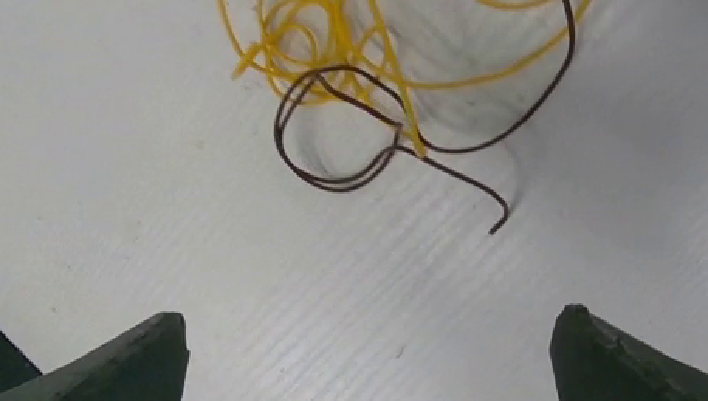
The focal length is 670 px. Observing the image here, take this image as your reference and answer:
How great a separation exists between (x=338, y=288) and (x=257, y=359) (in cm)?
5.7

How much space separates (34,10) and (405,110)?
6.65 inches

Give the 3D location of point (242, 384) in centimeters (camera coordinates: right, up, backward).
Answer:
(-5.2, -8.4, -30.1)

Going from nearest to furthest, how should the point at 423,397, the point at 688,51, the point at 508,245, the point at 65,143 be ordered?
the point at 688,51, the point at 508,245, the point at 423,397, the point at 65,143

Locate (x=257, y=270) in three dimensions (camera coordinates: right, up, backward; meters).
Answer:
(-0.042, -0.029, -0.280)

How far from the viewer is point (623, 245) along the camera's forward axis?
22.0 centimetres

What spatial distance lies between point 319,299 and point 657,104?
146 millimetres

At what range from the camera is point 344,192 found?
25.4cm

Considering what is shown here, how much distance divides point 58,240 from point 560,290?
0.233 m

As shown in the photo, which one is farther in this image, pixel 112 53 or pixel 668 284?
pixel 112 53

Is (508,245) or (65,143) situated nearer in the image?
(508,245)

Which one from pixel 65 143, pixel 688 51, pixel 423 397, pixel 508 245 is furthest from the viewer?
pixel 65 143

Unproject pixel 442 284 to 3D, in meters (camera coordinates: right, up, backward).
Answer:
(0.032, -0.031, -0.249)

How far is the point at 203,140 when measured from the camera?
0.895 ft

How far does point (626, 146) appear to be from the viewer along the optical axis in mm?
212

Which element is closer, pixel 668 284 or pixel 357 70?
pixel 668 284

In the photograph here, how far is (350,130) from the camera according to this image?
24.7 centimetres

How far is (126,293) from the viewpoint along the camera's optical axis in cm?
31.3

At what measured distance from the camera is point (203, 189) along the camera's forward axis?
27.9 cm

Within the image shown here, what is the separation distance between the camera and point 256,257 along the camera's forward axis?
0.915 feet

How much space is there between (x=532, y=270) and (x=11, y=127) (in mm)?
243

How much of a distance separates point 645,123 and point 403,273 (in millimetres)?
101

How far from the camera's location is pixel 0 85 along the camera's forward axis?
1.008 ft
